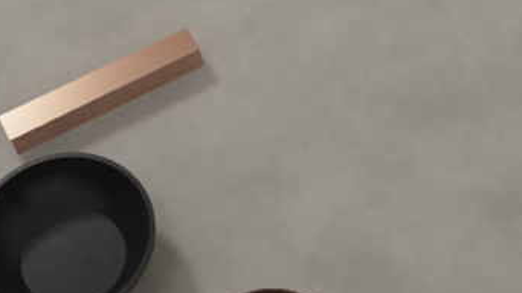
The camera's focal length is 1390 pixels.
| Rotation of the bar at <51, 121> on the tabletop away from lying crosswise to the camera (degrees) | 27° |
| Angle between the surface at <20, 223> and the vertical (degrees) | 45° |
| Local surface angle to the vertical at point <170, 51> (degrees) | 90° |
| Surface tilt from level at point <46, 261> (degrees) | 0° |
